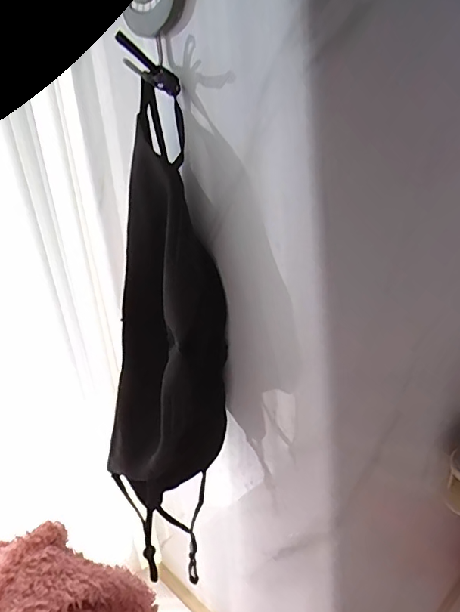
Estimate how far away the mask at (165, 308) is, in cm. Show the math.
Opposite edges: (162, 65), (155, 582)
Physical size ≈ 33.6 cm
Size in the image = √((162 - 155)² + (582 - 65)²) = 517 px
Focal length ≈ 470 px
Distance = focal length · physical size / size in the image = 470 · 33.6 / 517 = 30.5 cm
